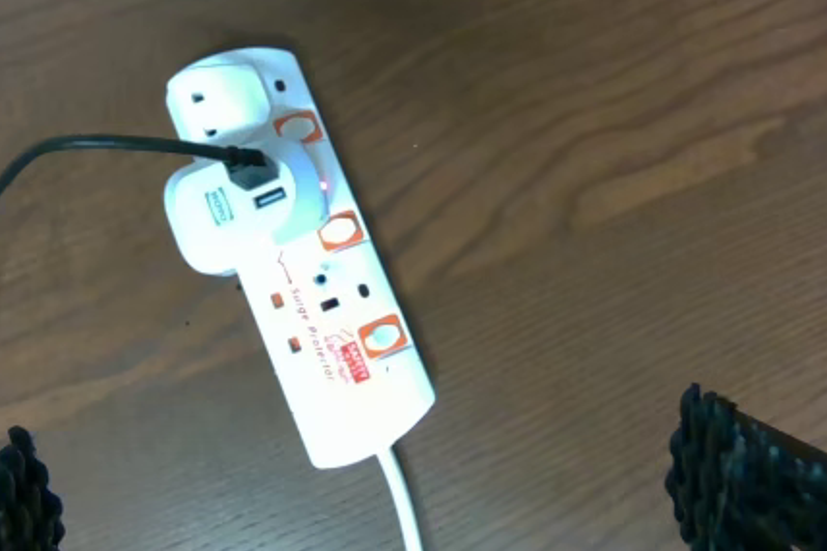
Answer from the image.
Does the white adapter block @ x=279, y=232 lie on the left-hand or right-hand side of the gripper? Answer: left
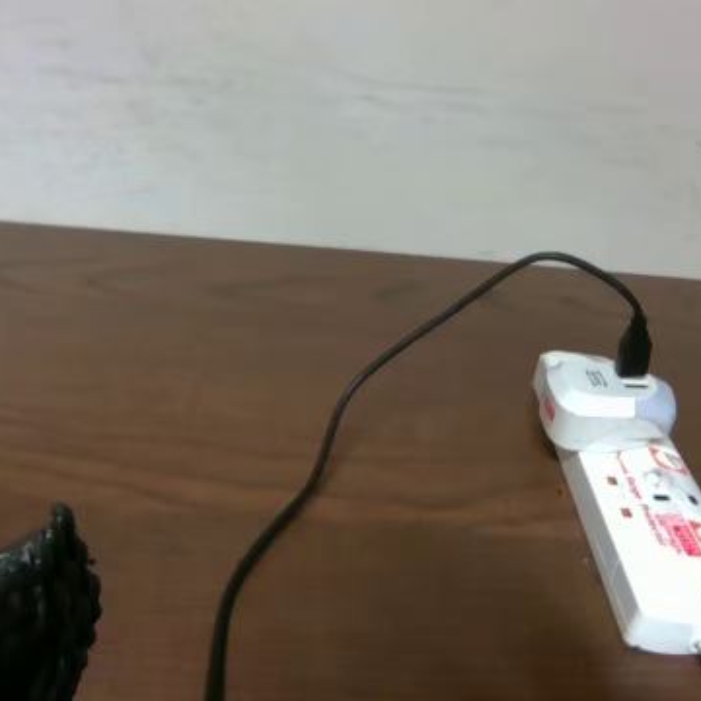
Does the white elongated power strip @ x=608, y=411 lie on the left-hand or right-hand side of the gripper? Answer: right
